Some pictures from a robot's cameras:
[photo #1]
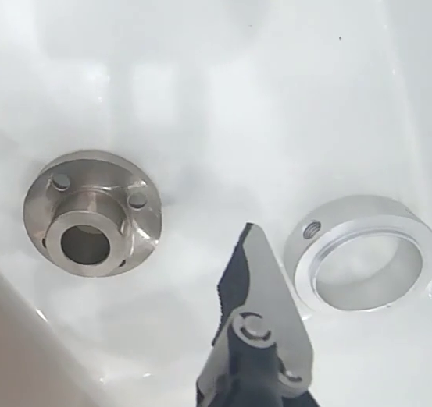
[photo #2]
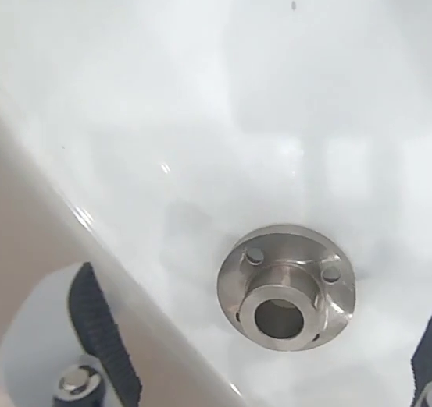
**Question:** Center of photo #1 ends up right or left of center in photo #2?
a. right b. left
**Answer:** a

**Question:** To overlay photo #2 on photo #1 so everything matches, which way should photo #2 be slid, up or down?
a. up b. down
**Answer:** a

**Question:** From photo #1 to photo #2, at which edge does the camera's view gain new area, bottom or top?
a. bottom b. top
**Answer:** b

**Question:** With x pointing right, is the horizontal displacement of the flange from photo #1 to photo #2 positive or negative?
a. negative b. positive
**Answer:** b

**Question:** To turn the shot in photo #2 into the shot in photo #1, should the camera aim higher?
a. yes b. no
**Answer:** b

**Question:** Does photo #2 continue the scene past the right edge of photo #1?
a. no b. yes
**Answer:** a

